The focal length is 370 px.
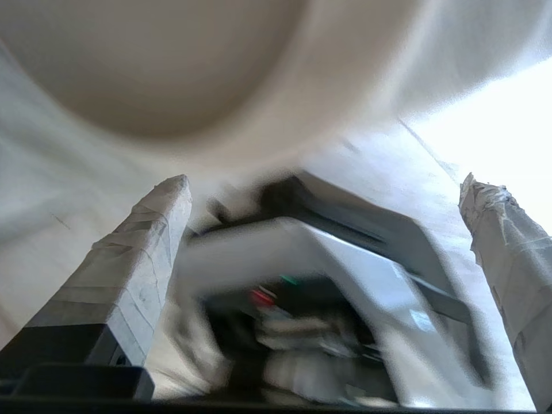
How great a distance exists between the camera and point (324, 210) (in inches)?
20.76

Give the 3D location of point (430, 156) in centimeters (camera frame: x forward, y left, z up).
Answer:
(62.1, -26.7, 8.8)

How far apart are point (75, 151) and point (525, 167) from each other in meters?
0.62

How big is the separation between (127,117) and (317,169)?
51.8 cm

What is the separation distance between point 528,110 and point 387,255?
0.32m

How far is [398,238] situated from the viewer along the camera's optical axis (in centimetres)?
54.4

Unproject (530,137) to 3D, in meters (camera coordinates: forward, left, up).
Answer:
(0.547, -0.397, 0.109)

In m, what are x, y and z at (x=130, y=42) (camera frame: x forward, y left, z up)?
(0.202, 0.077, 0.087)

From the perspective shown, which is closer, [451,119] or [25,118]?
[25,118]

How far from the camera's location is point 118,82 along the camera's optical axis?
217 millimetres

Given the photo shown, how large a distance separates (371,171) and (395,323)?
0.937ft

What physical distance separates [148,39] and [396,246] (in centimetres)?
41.5

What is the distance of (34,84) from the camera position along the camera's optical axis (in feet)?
0.80

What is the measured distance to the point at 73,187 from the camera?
286 mm

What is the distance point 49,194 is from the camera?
29.0 cm

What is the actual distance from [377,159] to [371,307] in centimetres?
27.8

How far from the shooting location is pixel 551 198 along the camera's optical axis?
57.8 cm

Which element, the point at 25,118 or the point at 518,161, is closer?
the point at 25,118

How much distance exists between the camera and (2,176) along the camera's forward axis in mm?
282

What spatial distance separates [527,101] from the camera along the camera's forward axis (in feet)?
1.72

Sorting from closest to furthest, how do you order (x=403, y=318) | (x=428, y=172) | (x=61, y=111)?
(x=61, y=111) → (x=403, y=318) → (x=428, y=172)

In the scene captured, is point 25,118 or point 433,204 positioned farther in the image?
point 433,204

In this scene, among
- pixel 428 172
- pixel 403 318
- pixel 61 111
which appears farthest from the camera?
pixel 428 172
